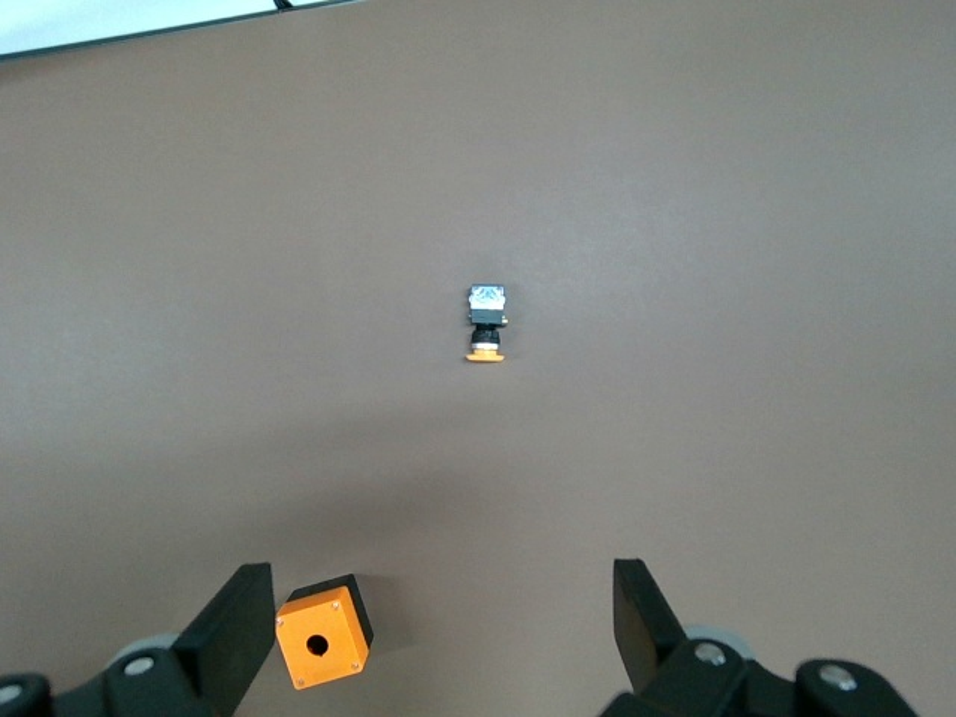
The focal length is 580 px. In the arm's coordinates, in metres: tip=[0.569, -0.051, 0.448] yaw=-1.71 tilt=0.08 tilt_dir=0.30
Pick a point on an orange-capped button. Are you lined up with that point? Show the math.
Orange-capped button: pixel (486, 323)
Spot straight below the gripper: (482, 399)
Gap right in the image ≈ 0.005 m
Gap up in the image ≈ 0.080 m
Image right, in the arm's axes = (cos(yaw), sin(yaw)) = (cos(-1.71), sin(-1.71)) = (-0.139, -0.990)
Image up, in the arm's axes = (-sin(yaw), cos(yaw)) = (0.990, -0.139)
Move = gap right × image right + gap up × image up = 0.005 × (-0.139, -0.990) + 0.080 × (0.990, -0.139) = (0.079, -0.016) m
Goal = tip + move = (0.569, -0.051) + (0.079, -0.016) = (0.648, -0.067) m
Length of the move = √(0.079² + (-0.016)²) = 0.081 m
Lined up (within 0.02 m)? 0.081 ≥ 0.02, so no
